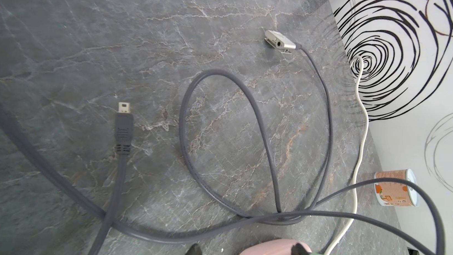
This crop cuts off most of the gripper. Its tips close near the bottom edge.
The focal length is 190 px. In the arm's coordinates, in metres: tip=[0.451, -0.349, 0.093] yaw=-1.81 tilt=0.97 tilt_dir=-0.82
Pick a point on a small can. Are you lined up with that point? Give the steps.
Small can: at (394, 188)
Spot straight below the gripper: (187, 231)
Offset right in the image ≈ 0.431 m
Offset up in the image ≈ 0.049 m
Image right, in the arm's axes = (cos(yaw), sin(yaw)) = (cos(-1.81), sin(-1.81)) = (-0.237, -0.972)
Image up, in the arm's axes = (-sin(yaw), cos(yaw)) = (0.972, -0.237)
Move = offset right * image right + offset up * image up = 0.431 * (-0.237, -0.972) + 0.049 * (0.972, -0.237) = (-0.055, -0.431) m
Goal = tip + move = (0.451, -0.349) + (-0.055, -0.431) = (0.396, -0.780) m
Length of the move = sqrt((-0.055)^2 + (-0.431)^2) = 0.434 m
Lined up (within 0.02 m)? 0.434 >= 0.02, so no
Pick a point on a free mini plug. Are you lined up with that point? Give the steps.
Free mini plug: at (123, 120)
Spot straight below the gripper: (187, 231)
Offset right in the image ≈ -0.058 m
Offset up in the image ≈ 0.079 m
Image right, in the arm's axes = (cos(yaw), sin(yaw)) = (cos(-1.81), sin(-1.81)) = (-0.237, -0.972)
Image up, in the arm's axes = (-sin(yaw), cos(yaw)) = (0.972, -0.237)
Move = offset right * image right + offset up * image up = -0.058 * (-0.237, -0.972) + 0.079 * (0.972, -0.237) = (0.091, 0.038) m
Goal = tip + move = (0.451, -0.349) + (0.091, 0.038) = (0.542, -0.311) m
Length of the move = sqrt(0.091^2 + 0.038^2) = 0.099 m
Lined up (within 0.02 m)? 0.099 >= 0.02, so no
